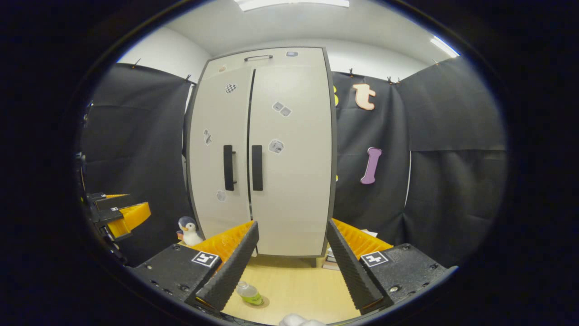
Depth to the toy penguin at pixel (187, 231), please.
A: 0.245m
B: 0.353m
C: 0.170m
D: 0.509m

D

Tell me the distance from the camera to pixel (271, 123).
A: 0.271m
B: 0.822m
C: 0.392m
D: 0.568m

C

What's the depth to pixel (270, 162)?
A: 0.157m
B: 0.252m
C: 0.402m

C

Camera distance of pixel (384, 234)?
A: 0.587m
B: 0.933m

B

Please tell me the depth of pixel (347, 219) as seen from the camera.
A: 0.998m
B: 6.753m
C: 1.888m
D: 3.571m

A

How far is pixel (308, 160) from where the picture was taken?
A: 0.402m
B: 0.754m

A

Estimate how far pixel (247, 95) lies from the toy penguin at pixel (187, 231) in the physical scene.
A: 0.720m
B: 2.215m
C: 1.263m
D: 0.411m

A

Distance between pixel (308, 160) and pixel (375, 105) please
A: 0.361m
B: 0.580m
C: 1.494m
D: 0.931m

D

